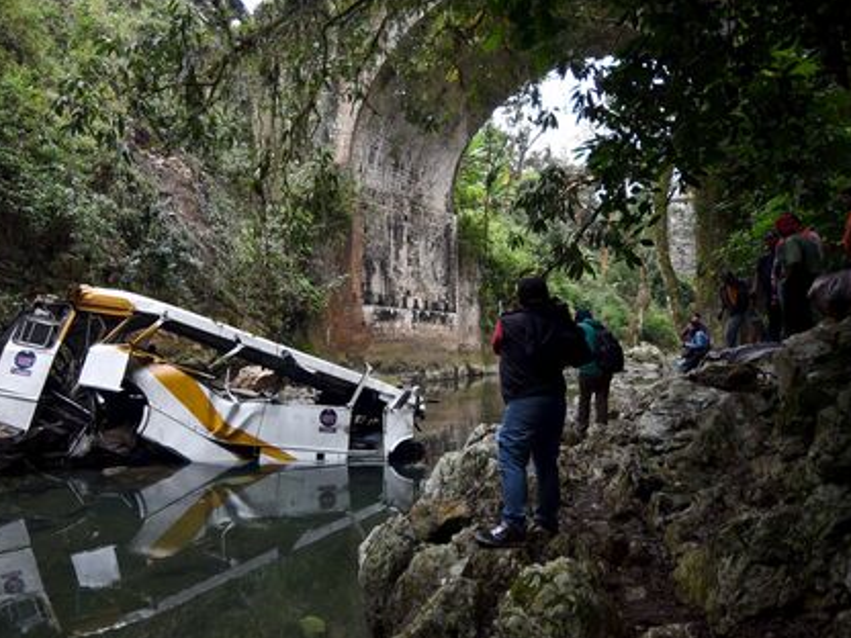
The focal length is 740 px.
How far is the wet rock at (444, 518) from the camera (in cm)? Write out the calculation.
Opposite edges: (409, 519), (471, 519)
Physical size: about 36.8 cm
Size in pixels = 471 - 409 = 62 px
Depth = focal length * physical size / size in pixels = 740 * 36.8 / 62 = 439.2 cm
